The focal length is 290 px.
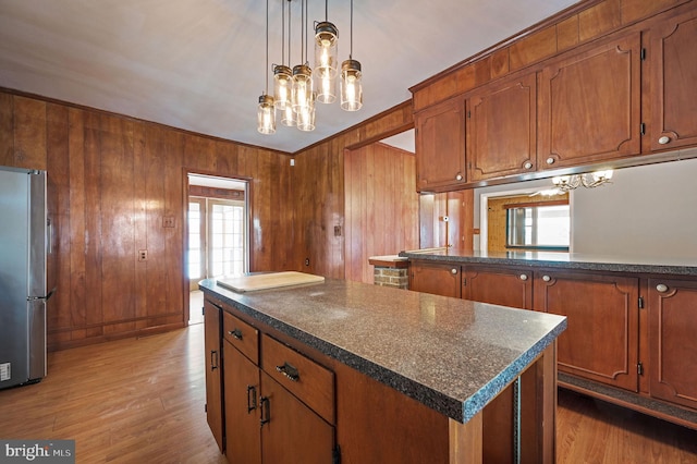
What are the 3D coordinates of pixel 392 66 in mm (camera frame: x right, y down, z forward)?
(369, -1381, 2393)

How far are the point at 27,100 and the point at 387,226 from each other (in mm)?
4240

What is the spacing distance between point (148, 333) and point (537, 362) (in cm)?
395

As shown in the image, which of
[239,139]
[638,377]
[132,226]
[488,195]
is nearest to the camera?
[638,377]

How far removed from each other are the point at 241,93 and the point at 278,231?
2262 millimetres

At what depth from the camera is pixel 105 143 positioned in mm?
3170

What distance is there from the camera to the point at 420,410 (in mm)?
525

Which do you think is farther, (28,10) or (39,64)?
(39,64)

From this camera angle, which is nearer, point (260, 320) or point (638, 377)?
point (260, 320)

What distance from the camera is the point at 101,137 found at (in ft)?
10.3

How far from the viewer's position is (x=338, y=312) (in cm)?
96

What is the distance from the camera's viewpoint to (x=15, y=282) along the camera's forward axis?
2.19 meters

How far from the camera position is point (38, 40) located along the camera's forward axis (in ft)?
6.67

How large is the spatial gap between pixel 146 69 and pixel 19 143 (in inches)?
63.6

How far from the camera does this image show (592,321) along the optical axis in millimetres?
1683

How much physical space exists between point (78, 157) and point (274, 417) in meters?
3.62

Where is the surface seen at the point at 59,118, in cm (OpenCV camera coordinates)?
(-296, -117, 293)

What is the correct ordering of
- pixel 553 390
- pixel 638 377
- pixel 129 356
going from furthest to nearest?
pixel 129 356, pixel 638 377, pixel 553 390

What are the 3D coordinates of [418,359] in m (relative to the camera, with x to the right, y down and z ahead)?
(0.14, 0.26, 0.58)

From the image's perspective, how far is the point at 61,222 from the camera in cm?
293

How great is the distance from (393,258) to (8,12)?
319 cm

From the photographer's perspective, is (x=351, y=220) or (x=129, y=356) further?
(x=351, y=220)

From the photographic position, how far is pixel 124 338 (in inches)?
128
